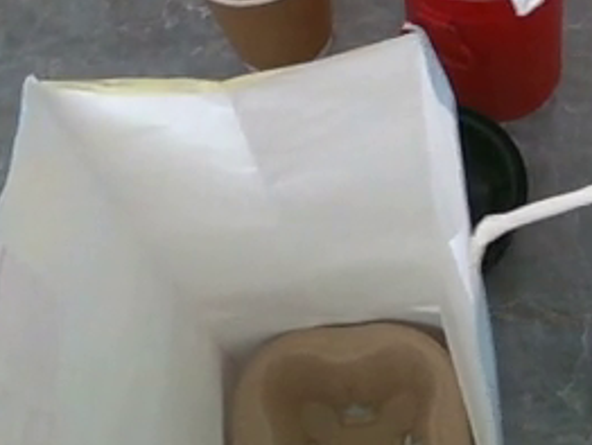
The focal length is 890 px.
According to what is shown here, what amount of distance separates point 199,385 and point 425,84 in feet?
0.698

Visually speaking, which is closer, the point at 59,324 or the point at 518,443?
the point at 59,324

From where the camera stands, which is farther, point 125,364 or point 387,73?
point 125,364

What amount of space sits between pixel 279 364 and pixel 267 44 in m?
0.192

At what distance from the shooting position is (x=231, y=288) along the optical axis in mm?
375

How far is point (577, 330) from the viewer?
0.454 m

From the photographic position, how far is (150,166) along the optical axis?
27.5 centimetres

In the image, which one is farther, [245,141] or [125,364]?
[125,364]

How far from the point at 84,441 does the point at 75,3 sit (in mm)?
424

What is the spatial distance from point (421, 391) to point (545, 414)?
0.065m

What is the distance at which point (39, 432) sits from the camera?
24.1 centimetres

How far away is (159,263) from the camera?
34.3 cm

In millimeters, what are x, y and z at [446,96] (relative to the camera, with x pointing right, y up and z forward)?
(40, 33, 230)

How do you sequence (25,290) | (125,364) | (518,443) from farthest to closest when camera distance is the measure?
(518,443) → (125,364) → (25,290)

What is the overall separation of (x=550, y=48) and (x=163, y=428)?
287 mm

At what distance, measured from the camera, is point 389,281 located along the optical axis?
0.379 metres

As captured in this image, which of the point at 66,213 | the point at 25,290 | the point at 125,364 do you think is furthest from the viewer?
the point at 125,364

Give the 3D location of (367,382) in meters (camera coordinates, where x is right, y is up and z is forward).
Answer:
(0.035, -0.076, 0.439)

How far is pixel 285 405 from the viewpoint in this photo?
0.441 meters

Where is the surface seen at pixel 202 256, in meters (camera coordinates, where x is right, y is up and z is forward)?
(-0.035, -0.012, 0.340)

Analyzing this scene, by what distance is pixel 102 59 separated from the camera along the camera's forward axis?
0.596 meters

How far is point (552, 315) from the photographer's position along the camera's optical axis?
0.460m

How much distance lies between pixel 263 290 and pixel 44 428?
148 mm
